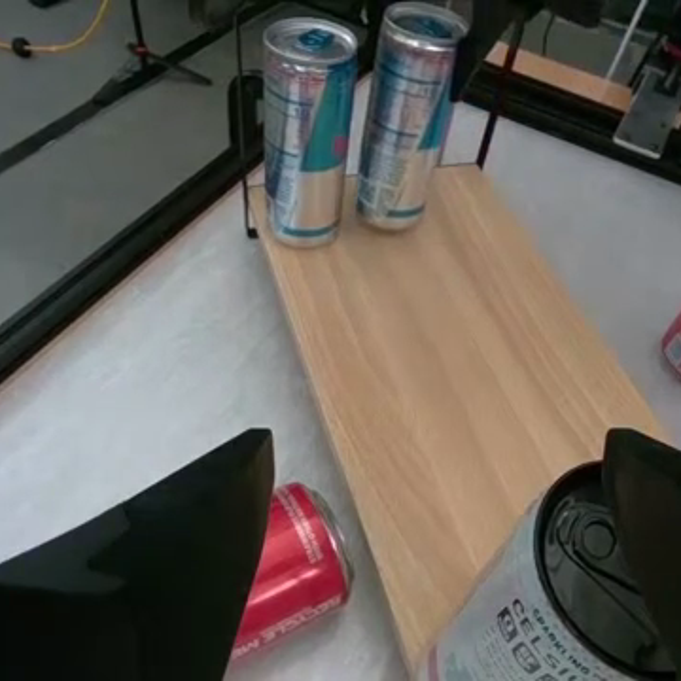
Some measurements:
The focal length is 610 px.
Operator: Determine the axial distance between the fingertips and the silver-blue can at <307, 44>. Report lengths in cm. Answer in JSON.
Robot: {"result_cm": 27.5}
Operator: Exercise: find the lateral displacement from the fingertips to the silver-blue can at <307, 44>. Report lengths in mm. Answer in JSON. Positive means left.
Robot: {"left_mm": 50}
